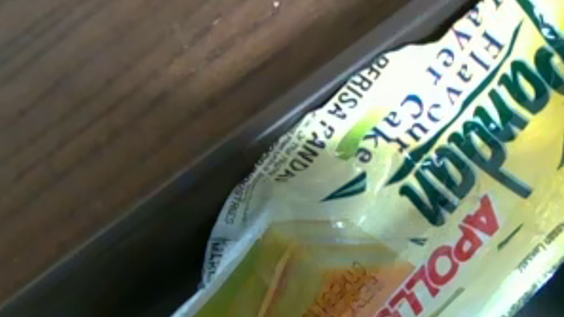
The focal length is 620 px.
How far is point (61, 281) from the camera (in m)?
0.12
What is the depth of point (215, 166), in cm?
12.6
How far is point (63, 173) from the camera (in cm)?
13.3
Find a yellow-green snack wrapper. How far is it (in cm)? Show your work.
Pixel: (414, 207)
Edges: (317, 111), (519, 303)
Size in pixels = √((519 - 317)² + (303 - 111)²) = 279 px
Real size ≈ 4.7 cm
Depth = focal length · real size / size in pixels = 620 · 4.7 / 279 = 10.4 cm
